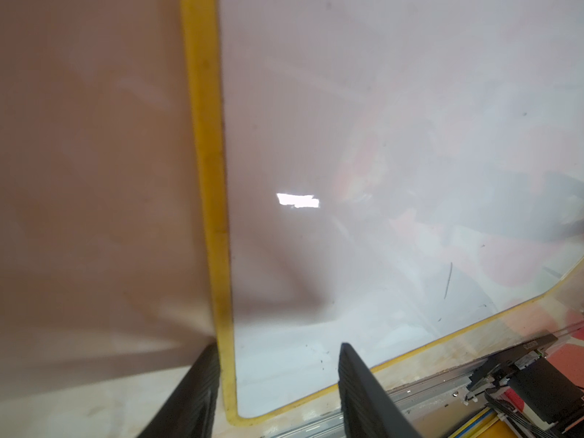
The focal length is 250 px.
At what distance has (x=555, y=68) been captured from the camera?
0.08 meters

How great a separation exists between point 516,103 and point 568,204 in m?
0.09

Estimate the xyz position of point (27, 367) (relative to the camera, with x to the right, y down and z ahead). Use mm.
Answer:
(-74, 39, 66)

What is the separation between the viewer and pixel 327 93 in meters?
0.05

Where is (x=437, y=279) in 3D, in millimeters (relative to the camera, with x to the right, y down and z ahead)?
(71, 27, 123)

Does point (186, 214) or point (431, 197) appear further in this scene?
point (431, 197)

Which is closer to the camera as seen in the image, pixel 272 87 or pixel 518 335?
pixel 272 87

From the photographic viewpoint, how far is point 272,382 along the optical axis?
0.13 meters

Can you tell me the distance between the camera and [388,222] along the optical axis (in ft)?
0.28

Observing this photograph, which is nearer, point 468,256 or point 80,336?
point 80,336

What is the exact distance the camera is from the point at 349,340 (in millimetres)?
132

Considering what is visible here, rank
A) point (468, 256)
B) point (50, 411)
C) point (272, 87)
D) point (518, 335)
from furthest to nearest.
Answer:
point (518, 335), point (468, 256), point (50, 411), point (272, 87)

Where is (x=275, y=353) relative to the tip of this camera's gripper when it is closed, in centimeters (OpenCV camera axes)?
(-0.3, 0.8, 1.6)

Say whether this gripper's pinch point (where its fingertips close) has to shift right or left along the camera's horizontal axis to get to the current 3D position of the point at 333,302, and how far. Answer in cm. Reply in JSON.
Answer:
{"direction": "right", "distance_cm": 2.1}

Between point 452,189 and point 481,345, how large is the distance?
0.26 metres

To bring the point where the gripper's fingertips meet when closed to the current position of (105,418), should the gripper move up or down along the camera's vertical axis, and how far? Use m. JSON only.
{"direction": "down", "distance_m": 0.023}

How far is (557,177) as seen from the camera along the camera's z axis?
11.0 centimetres

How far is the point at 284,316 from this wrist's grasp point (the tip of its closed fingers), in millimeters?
13

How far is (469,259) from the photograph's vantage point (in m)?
0.12

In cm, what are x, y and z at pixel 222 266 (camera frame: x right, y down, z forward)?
(-2.1, 1.3, 7.3)

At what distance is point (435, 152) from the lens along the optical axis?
0.07m

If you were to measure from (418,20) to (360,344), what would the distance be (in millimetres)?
136

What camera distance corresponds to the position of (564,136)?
0.10m

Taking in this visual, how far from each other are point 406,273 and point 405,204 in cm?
4.0

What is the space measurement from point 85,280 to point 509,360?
472 millimetres

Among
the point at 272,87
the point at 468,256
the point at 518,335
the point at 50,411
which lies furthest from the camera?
the point at 518,335
